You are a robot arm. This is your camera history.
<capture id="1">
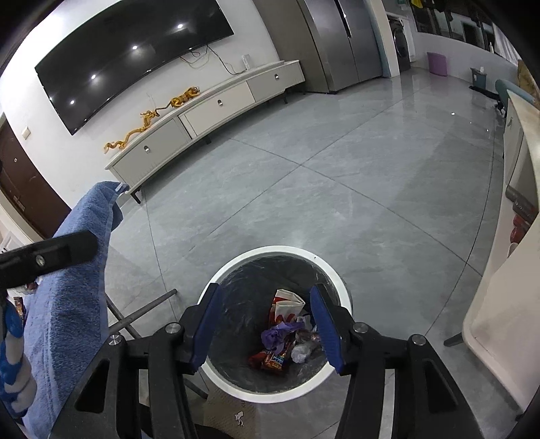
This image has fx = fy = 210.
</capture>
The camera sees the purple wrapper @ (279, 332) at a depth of 0.400 m.
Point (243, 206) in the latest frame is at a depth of 0.899 m.
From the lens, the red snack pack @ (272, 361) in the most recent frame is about 0.369 m away.
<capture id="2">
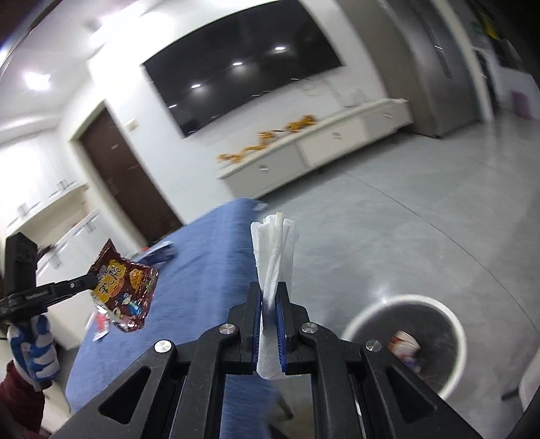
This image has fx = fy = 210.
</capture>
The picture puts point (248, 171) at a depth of 1.489 m.
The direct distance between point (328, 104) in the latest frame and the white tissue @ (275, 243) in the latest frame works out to 1.940 m.
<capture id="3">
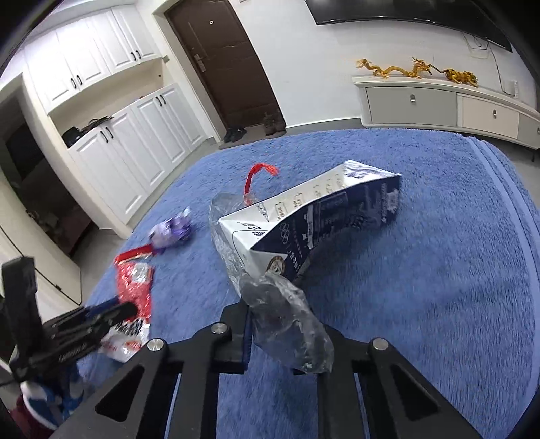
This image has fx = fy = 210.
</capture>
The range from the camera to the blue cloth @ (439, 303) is 0.091 m.
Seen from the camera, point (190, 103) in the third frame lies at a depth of 1.893 m.
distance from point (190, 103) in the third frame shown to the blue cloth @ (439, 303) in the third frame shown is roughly 2.563 m
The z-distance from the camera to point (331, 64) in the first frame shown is 1.248 m.
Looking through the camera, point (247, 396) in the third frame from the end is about 0.214 m away.
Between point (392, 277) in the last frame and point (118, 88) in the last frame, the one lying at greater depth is point (118, 88) in the last frame.
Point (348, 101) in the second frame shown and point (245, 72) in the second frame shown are 0.964 m apart.
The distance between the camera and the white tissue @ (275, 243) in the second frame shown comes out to 0.111 m.
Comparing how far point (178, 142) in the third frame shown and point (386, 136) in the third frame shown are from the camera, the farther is point (178, 142) in the third frame shown.
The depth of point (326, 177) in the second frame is 1.579 m.
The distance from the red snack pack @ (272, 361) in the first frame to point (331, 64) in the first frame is 1.988 m.
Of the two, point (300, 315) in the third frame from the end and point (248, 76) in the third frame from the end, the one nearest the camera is point (300, 315) in the third frame from the end.
